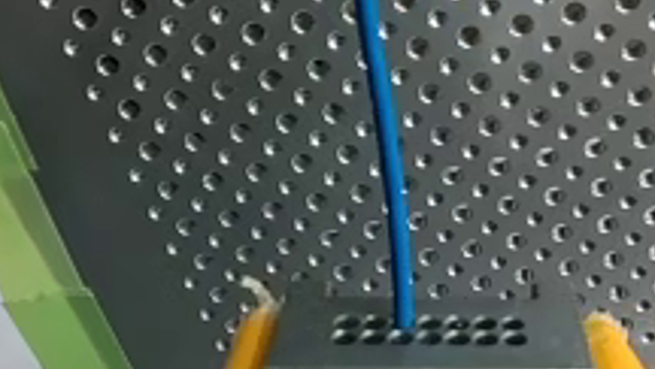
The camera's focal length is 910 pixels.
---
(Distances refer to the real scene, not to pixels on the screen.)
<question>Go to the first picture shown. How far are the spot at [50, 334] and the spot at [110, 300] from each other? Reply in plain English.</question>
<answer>Roughly 4.0 centimetres.</answer>
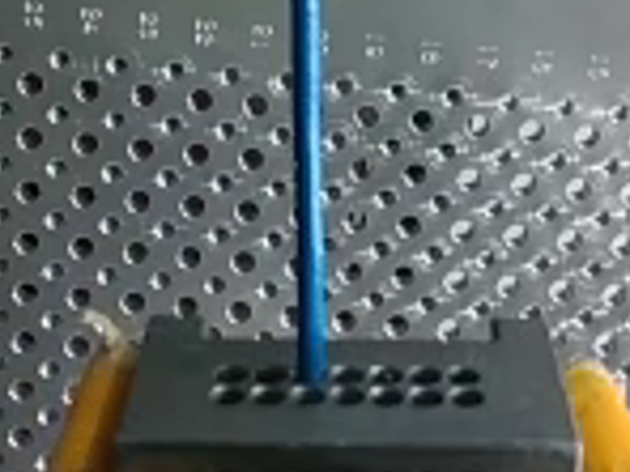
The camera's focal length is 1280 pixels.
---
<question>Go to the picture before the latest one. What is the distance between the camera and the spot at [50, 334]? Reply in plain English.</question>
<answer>About 45.4 centimetres.</answer>
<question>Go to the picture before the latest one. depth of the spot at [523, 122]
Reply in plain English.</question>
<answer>Its depth is about 36.4 centimetres.</answer>
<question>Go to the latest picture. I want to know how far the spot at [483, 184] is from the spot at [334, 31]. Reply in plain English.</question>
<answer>About 7.8 centimetres.</answer>
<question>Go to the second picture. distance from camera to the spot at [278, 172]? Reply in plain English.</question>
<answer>Somewhere near 46.3 centimetres.</answer>
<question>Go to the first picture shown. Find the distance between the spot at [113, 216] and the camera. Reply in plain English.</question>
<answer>The camera is 41.1 centimetres from the spot at [113, 216].</answer>
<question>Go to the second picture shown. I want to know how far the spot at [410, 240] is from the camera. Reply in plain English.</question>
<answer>Roughly 47.2 centimetres.</answer>
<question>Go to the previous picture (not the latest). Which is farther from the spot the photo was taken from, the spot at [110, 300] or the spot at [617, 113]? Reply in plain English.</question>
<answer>The spot at [110, 300] is further.</answer>
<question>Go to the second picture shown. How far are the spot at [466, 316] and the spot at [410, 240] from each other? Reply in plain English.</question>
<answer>About 3.8 centimetres, straight-line.</answer>
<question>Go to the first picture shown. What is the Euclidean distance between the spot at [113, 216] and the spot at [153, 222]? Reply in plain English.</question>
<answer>Best guess: 1.7 centimetres.</answer>
